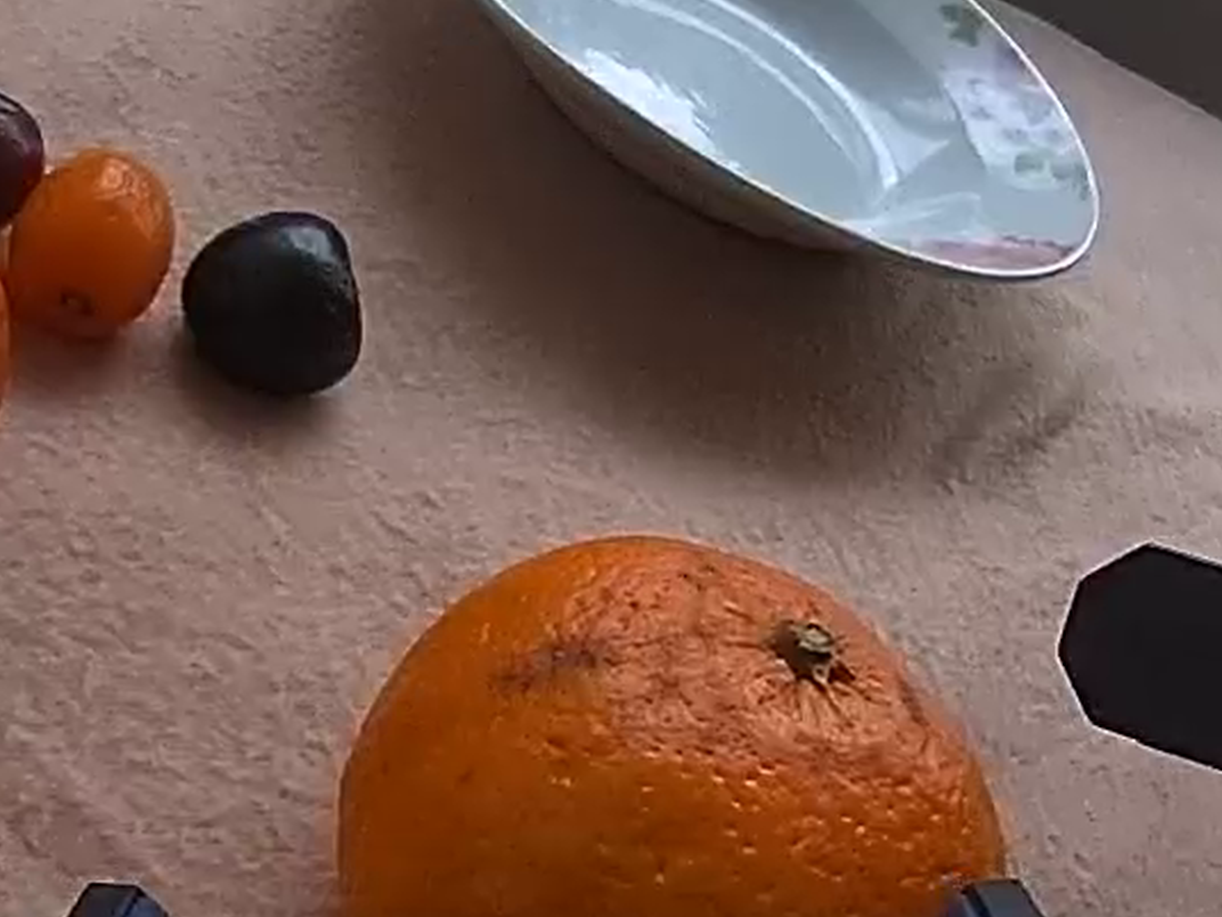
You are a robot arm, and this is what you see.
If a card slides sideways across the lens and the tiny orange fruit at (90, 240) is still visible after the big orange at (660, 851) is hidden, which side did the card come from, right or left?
right
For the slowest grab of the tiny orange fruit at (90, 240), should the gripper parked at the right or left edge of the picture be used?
right
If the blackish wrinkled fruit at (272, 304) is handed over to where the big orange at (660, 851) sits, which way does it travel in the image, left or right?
right
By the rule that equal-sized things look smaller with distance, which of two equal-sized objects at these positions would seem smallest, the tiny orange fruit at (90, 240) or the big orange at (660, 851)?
the tiny orange fruit
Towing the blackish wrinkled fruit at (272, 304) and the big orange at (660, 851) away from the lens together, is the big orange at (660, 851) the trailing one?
yes
